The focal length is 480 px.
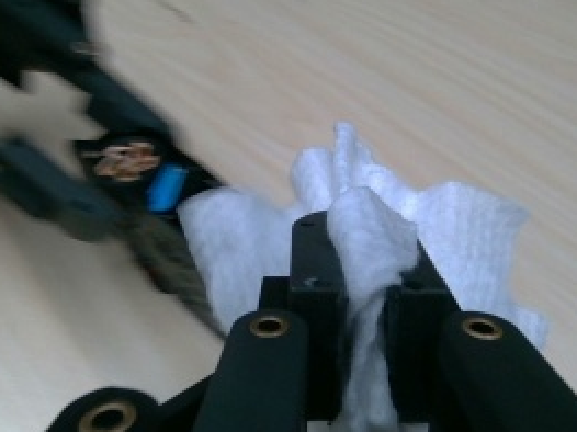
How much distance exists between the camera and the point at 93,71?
0.162m

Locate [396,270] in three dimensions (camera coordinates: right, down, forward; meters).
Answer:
(0.019, 0.009, 0.082)

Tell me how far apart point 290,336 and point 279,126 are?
0.203m

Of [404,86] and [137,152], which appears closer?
[137,152]

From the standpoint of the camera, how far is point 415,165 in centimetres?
23.7

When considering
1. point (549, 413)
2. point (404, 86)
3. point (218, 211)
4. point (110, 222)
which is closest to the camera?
point (549, 413)

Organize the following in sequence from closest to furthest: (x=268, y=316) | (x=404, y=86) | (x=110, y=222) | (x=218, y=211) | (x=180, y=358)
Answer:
1. (x=268, y=316)
2. (x=218, y=211)
3. (x=110, y=222)
4. (x=180, y=358)
5. (x=404, y=86)

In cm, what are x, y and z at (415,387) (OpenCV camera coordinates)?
(2.1, 2.8, 7.6)

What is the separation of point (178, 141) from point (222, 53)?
165mm

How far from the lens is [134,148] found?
6.07 inches

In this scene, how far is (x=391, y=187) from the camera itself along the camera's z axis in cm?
11.1

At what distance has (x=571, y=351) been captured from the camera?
0.172 m

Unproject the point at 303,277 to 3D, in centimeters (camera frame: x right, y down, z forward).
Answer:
(0.3, 1.0, 7.8)

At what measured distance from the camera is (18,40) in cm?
16.1

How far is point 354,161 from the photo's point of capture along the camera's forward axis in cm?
11.1

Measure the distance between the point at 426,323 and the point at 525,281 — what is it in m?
0.140

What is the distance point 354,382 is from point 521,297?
0.135 meters

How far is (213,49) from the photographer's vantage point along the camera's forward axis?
0.308 m

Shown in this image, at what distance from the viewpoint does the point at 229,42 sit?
31.4 centimetres

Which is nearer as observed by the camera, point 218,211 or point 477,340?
point 477,340

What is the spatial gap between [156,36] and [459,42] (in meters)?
0.201

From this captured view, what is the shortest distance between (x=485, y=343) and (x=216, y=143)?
203 millimetres

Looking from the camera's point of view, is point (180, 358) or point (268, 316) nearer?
point (268, 316)
